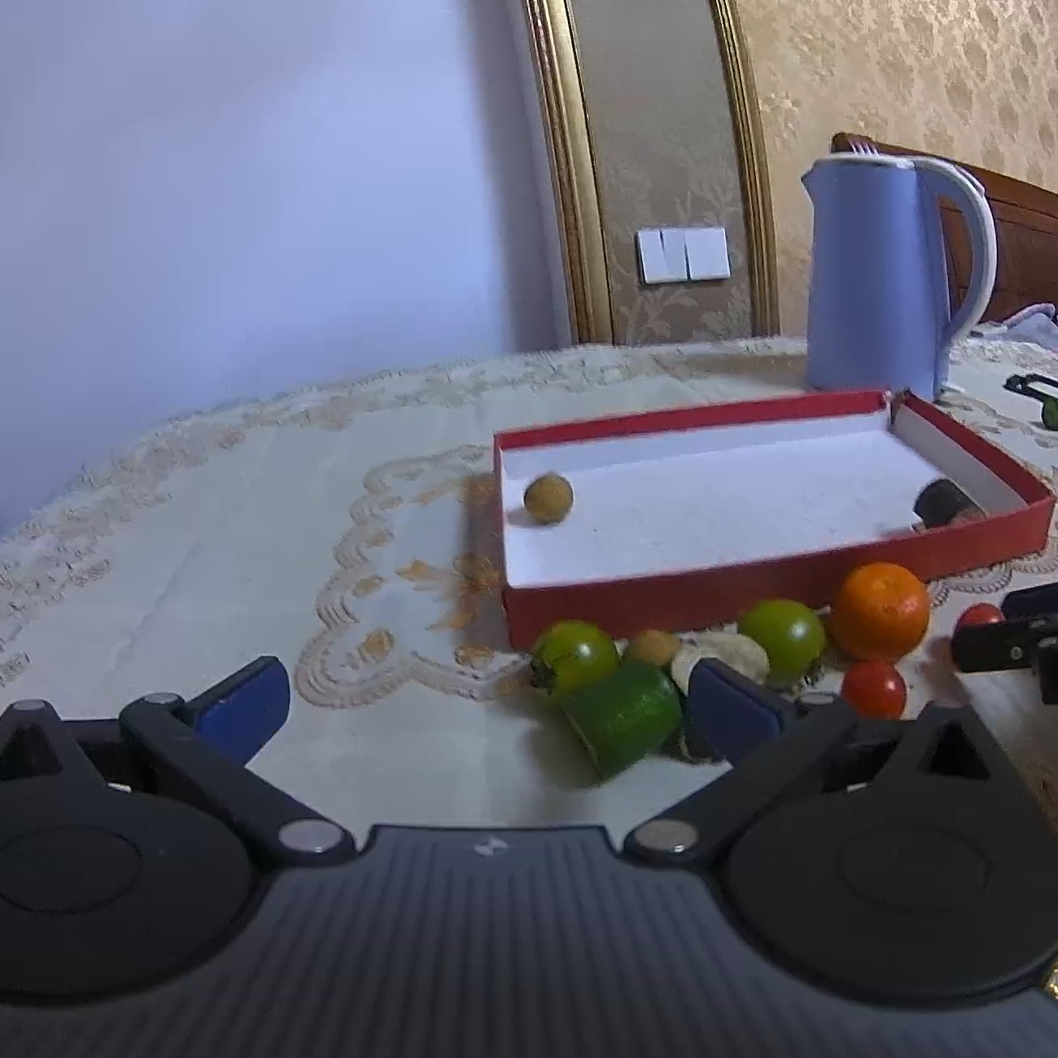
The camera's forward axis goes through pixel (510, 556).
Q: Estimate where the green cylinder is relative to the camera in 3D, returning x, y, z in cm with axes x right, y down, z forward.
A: (4.2, 6.2, 17.6)
